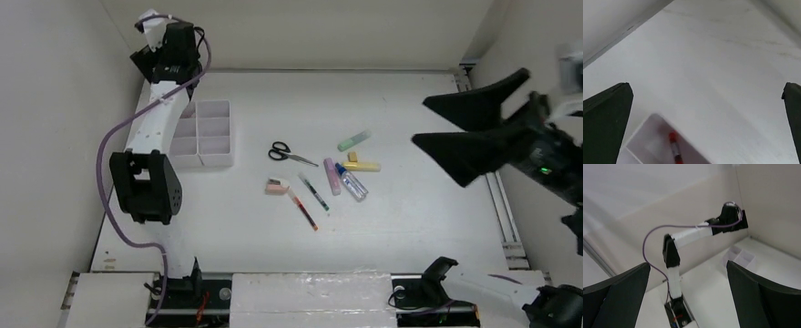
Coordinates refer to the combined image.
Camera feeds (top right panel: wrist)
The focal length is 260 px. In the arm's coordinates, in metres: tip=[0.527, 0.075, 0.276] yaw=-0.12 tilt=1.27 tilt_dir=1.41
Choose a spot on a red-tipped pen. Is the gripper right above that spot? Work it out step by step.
Red-tipped pen: at (678, 159)
Going straight down, the gripper lands at: (692, 133)
Offset right in the picture ≈ -0.018 m
Offset up in the picture ≈ -0.037 m
Picture right, in the arm's axes = (cos(yaw), sin(yaw)) = (cos(-0.12), sin(-0.12)) = (0.993, -0.120)
Picture up, in the arm's axes = (-sin(yaw), cos(yaw)) = (0.120, 0.993)
Move = offset right · picture right + offset up · picture up = -0.018 · (0.993, -0.120) + (-0.037) · (0.120, 0.993) = (-0.022, -0.035) m
New position = tip + move = (0.527, 0.075) + (-0.022, -0.035) = (0.505, 0.040) m
Distance to move = √((-0.022)² + (-0.035)²) = 0.041 m
Lined up (within 0.02 m)? 0.041 ≥ 0.02, so no
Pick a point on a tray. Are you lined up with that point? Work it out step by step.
Tray: at (645, 128)
Going straight down, the gripper lands at: (692, 133)
Offset right in the picture ≈ -0.054 m
Offset up in the picture ≈ -0.005 m
Picture right, in the arm's axes = (cos(yaw), sin(yaw)) = (cos(-0.12), sin(-0.12)) = (0.993, -0.120)
Picture up, in the arm's axes = (-sin(yaw), cos(yaw)) = (0.120, 0.993)
Move = offset right · picture right + offset up · picture up = -0.054 · (0.993, -0.120) + (-0.005) · (0.120, 0.993) = (-0.054, 0.002) m
New position = tip + move = (0.527, 0.075) + (-0.054, 0.002) = (0.473, 0.077) m
Distance to move = √((-0.054)² + 0.002²) = 0.054 m
Lined up (within 0.02 m)? 0.054 ≥ 0.02, so no
